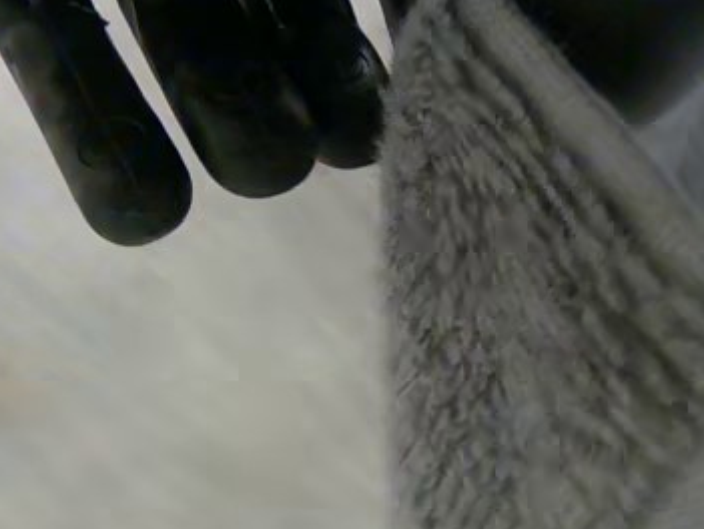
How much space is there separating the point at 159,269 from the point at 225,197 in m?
0.072

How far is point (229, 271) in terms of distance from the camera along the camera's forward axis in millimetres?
561

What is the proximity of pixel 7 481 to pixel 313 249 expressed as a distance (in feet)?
0.823

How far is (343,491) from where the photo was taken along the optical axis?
0.539m

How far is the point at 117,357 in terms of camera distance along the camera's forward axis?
0.525 meters

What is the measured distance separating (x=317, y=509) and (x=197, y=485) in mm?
81

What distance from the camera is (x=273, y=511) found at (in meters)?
0.523

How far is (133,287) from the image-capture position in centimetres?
54.0

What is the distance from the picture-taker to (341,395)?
0.558 meters

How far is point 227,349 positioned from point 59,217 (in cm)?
14.7

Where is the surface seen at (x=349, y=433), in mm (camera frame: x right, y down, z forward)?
(-1, 117, 551)

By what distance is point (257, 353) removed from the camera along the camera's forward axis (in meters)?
0.550

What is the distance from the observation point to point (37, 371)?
1.673ft

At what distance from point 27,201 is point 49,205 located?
0.047ft

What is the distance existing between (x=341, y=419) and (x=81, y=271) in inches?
8.04

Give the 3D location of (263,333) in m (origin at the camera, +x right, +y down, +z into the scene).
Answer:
(-0.061, 0.048, 0.555)

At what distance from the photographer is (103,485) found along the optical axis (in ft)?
1.644

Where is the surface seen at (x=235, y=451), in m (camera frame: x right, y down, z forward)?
(-0.077, 0.123, 0.528)
